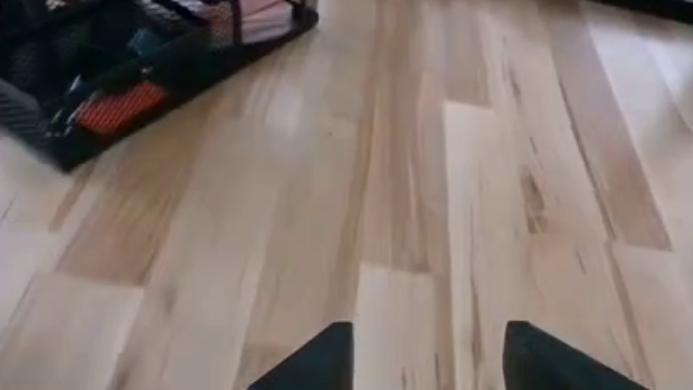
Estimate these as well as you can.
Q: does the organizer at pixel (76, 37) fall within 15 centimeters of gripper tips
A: no
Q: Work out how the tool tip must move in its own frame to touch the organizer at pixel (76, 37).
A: left: 17.5 centimeters, up: 6.6 centimeters, forward: 20.8 centimeters
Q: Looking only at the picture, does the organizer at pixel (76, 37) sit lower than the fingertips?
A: no
